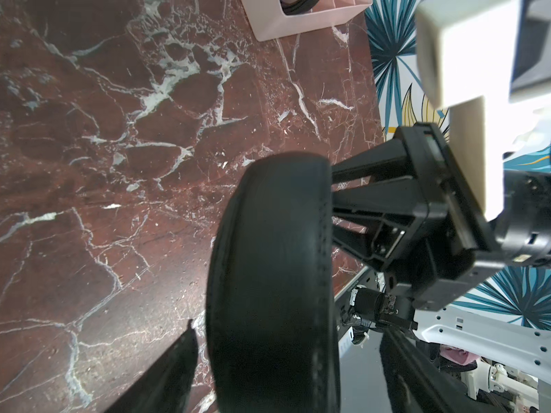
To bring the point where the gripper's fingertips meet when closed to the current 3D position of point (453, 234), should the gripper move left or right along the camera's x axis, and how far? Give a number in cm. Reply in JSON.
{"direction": "right", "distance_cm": 8.1}

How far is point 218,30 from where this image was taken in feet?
1.121

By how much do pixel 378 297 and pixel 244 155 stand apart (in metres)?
0.385

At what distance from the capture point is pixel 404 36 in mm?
566

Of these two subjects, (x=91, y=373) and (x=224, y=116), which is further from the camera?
(x=224, y=116)

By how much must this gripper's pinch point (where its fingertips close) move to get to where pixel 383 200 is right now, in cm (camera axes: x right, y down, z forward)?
(5.1, -5.3, 2.4)

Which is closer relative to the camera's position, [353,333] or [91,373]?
[91,373]

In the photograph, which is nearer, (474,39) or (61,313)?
(474,39)

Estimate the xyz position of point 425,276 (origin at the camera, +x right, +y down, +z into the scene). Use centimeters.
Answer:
(8.2, 3.6, 12.1)

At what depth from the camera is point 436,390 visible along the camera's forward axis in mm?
61

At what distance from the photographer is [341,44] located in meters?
0.521

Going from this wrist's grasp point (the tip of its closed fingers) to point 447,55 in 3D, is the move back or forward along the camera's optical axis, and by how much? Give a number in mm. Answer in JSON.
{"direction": "back", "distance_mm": 26}

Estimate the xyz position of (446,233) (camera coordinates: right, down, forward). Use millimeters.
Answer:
(88, 13, 114)

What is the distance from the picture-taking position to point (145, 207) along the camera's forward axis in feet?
0.935

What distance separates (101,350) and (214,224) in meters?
0.173

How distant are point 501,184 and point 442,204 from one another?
0.94 inches

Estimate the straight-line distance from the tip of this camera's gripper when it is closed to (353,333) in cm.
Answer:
52.1

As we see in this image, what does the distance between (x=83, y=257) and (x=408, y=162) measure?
308mm

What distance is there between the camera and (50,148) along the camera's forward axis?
0.238 m

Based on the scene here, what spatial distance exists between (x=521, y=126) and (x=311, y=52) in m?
0.457

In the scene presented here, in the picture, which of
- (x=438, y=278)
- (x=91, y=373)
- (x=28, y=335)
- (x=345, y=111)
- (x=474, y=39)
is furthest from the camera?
(x=345, y=111)

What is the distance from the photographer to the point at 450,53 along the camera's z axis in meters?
0.069

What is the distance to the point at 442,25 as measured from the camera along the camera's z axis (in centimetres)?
6.6

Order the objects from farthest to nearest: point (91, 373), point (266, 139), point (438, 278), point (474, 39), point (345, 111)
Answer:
point (345, 111) > point (266, 139) > point (91, 373) > point (438, 278) > point (474, 39)

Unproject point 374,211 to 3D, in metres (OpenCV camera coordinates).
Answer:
(0.053, 0.002, 0.120)

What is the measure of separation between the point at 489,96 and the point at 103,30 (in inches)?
13.76

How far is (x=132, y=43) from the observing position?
0.278 meters
